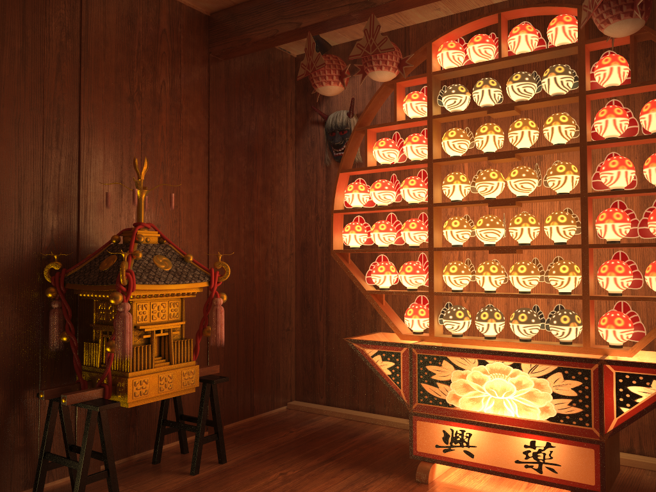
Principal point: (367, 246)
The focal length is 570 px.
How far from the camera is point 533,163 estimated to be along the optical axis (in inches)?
125

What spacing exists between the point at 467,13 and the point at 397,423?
252 centimetres

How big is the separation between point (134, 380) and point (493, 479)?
1673 millimetres

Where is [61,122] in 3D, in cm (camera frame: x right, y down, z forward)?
(-144, -58, 267)

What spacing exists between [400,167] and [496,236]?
0.64m

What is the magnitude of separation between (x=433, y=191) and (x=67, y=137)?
1775 millimetres

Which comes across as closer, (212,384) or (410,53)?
(212,384)

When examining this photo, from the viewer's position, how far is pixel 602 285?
7.88ft

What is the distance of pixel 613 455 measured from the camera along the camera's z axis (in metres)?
2.40

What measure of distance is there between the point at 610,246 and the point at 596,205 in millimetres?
692

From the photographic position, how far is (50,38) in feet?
8.63

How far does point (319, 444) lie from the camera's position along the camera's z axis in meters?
3.15

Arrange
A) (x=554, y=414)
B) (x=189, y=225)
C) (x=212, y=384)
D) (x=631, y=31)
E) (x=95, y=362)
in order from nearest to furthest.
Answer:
(x=631, y=31) < (x=554, y=414) < (x=95, y=362) < (x=212, y=384) < (x=189, y=225)

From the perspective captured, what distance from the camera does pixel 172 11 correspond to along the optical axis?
322 cm

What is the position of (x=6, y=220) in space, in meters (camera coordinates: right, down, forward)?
(-1.57, -0.11, 2.45)

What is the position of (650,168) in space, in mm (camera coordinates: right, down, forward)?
(1147, -313, 2296)

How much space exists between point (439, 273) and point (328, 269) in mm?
1241

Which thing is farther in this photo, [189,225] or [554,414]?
[189,225]

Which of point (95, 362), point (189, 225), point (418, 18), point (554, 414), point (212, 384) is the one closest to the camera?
point (554, 414)

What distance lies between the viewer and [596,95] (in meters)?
2.45

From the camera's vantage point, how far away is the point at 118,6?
2934 mm

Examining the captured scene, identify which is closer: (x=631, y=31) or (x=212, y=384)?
(x=631, y=31)

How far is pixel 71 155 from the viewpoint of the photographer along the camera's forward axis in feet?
8.87
